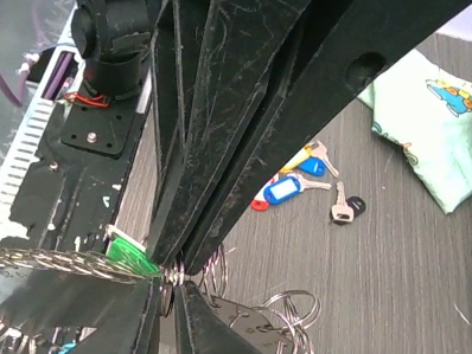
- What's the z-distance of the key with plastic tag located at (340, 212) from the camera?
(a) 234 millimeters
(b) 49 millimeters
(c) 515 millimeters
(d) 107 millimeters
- (c)
